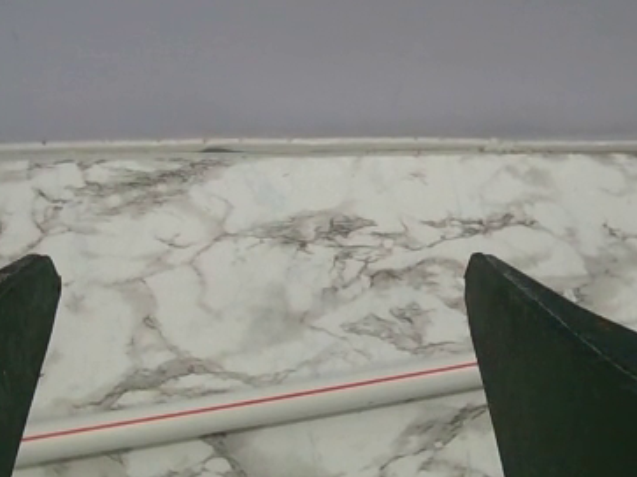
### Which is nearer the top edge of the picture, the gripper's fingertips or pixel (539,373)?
The gripper's fingertips are nearer the top of the picture than pixel (539,373).

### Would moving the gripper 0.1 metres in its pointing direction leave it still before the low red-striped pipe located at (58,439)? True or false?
False.

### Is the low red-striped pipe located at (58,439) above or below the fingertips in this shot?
In the shot, the low red-striped pipe located at (58,439) is below the fingertips.

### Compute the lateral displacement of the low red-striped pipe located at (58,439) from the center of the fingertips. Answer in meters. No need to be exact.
For the low red-striped pipe located at (58,439): 0.15 metres left.

